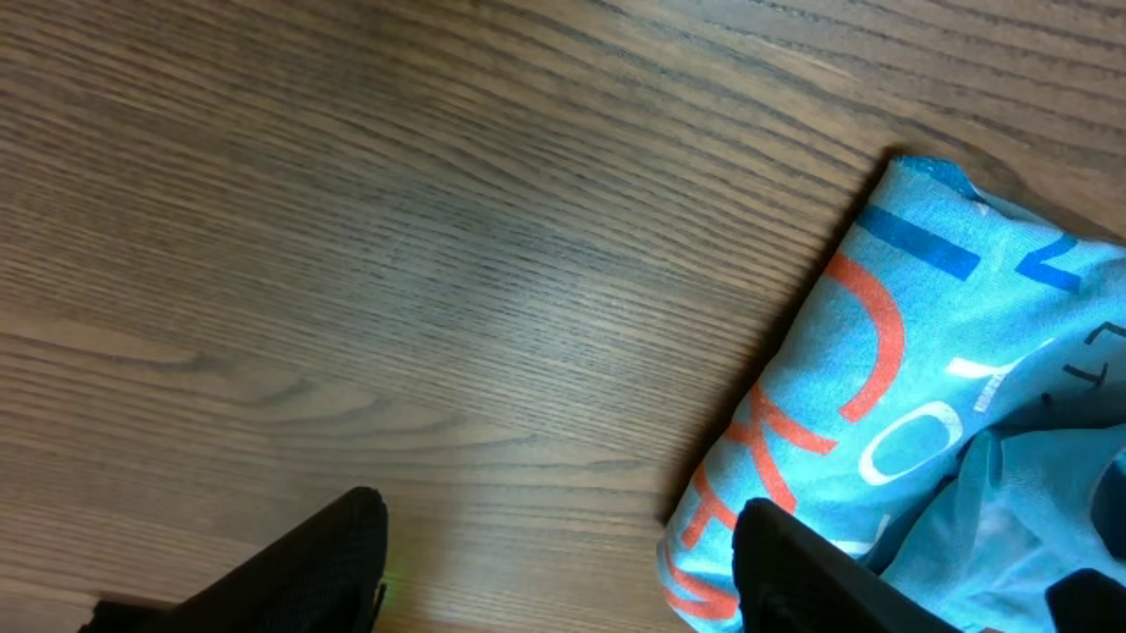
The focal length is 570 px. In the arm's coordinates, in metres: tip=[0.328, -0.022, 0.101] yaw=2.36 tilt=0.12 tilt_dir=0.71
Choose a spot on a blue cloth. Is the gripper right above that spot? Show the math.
Blue cloth: pixel (924, 431)
Where the gripper would land: (565, 238)
Error right in the picture ≈ 0.120 m
Error up in the picture ≈ -0.053 m
Picture right, in the arm's axes = (cos(yaw), sin(yaw)) = (cos(2.36), sin(2.36)) = (-0.710, 0.704)
Picture up, in the arm's axes = (-sin(yaw), cos(yaw)) = (-0.704, -0.710)
Move = error right × picture right + error up × picture up = 0.120 × (-0.710, 0.704) + (-0.053) × (-0.704, -0.710) = (-0.048, 0.122) m
Goal = tip + move = (0.328, -0.022) + (-0.048, 0.122) = (0.280, 0.100) m
Distance to move = √((-0.048)² + 0.122²) = 0.131 m
Lined up (within 0.02 m)? 0.131 ≥ 0.02, so no
